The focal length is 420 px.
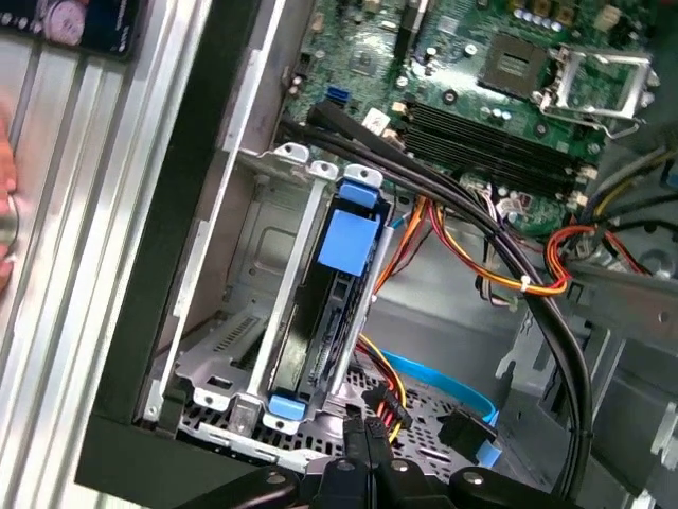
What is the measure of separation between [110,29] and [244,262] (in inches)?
8.37

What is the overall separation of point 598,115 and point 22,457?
0.56 metres

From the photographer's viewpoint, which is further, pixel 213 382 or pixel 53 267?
pixel 53 267

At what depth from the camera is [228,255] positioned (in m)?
0.32

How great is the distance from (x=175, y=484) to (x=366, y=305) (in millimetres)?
119

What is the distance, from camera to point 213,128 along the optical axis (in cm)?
17.4

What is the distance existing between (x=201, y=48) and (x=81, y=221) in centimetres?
25.3

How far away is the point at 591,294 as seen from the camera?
0.28 m

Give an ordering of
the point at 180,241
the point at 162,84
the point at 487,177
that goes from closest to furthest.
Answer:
1. the point at 180,241
2. the point at 487,177
3. the point at 162,84

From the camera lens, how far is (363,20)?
31.9cm

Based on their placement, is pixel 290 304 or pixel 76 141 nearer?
pixel 290 304

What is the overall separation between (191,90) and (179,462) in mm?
162

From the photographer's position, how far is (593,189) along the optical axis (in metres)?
0.33

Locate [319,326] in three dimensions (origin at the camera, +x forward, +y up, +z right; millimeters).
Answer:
(200, -32, -9)

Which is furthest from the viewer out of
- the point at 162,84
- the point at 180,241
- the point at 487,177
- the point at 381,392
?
the point at 162,84

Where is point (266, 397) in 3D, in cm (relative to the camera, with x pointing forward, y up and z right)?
(20.3, -6.7, -3.5)

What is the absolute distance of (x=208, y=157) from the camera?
175 millimetres

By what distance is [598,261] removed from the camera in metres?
0.33

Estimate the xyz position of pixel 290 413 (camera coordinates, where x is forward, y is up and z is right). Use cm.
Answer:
(19.4, -7.1, -2.2)

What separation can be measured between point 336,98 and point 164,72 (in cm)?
14.8

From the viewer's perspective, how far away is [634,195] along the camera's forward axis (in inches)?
12.96

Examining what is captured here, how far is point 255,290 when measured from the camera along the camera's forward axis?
352 millimetres
